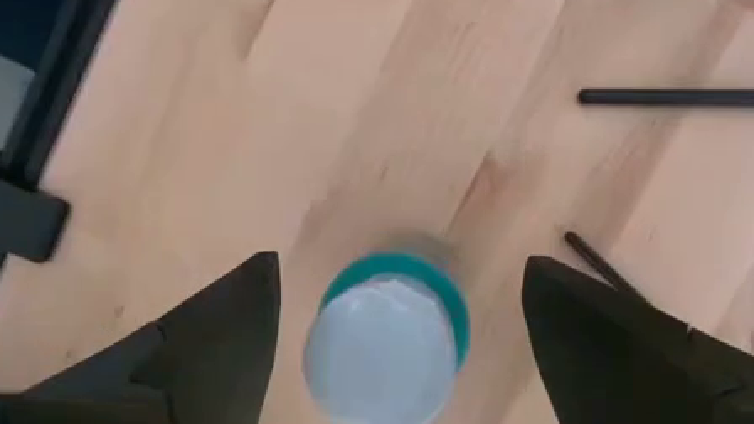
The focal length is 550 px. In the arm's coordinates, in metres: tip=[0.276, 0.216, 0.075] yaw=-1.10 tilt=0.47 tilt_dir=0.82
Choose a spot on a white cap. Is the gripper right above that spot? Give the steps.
White cap: pixel (386, 342)
Spot straight below the gripper: (412, 312)
Error right in the picture ~ -0.003 m
Error up in the picture ~ -0.004 m
Picture right, in the arm's axes = (cos(yaw), sin(yaw)) = (cos(-1.10), sin(-1.10)) = (0.454, -0.891)
Picture up, in the arm's axes = (-sin(yaw), cos(yaw)) = (0.891, 0.454)
Move = error right * picture right + error up * picture up = -0.003 * (0.454, -0.891) + (-0.004) * (0.891, 0.454) = (-0.005, 0.001) m
New position = tip + move = (0.276, 0.216) + (-0.005, 0.001) = (0.271, 0.217) m
Distance to move = sqrt((-0.005)**2 + 0.001**2) = 0.005 m
Lined up (within 0.02 m)? 0.005 < 0.02, so yes
